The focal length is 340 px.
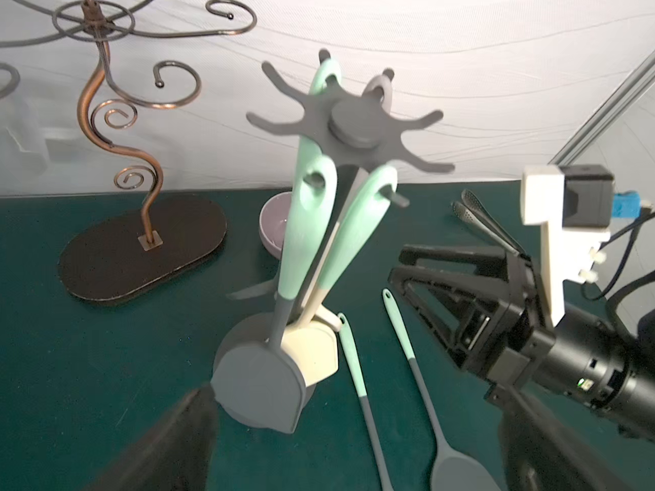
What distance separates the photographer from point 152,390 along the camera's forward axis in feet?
1.46

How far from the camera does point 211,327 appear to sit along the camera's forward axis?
1.624ft

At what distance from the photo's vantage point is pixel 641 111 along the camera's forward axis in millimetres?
618

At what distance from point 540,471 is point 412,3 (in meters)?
0.50

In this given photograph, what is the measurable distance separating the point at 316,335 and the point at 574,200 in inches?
10.00

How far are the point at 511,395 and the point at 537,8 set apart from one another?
1.934 feet

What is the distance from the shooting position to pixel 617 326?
21.9cm

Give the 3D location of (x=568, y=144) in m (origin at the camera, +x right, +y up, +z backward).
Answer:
(0.575, 0.225, -0.749)

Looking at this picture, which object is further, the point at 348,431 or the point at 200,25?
the point at 348,431

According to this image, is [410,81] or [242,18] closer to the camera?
[242,18]

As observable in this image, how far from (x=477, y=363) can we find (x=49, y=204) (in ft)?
2.00

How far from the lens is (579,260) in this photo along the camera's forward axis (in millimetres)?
179

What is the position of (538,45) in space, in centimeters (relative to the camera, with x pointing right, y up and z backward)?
(35.1, 31.2, -51.6)

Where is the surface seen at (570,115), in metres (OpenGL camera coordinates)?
(0.524, 0.262, -0.673)

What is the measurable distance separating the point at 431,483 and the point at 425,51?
22.00 inches

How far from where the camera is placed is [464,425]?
0.49 metres

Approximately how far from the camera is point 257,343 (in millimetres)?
327

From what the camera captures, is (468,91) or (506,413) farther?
(468,91)

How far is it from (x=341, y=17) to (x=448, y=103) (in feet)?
0.84

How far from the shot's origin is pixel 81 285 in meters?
0.47

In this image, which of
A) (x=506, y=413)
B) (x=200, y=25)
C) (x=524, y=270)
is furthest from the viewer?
(x=200, y=25)

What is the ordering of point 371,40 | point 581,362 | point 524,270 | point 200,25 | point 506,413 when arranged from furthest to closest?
point 371,40 > point 200,25 > point 524,270 > point 581,362 > point 506,413

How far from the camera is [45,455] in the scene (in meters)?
0.40
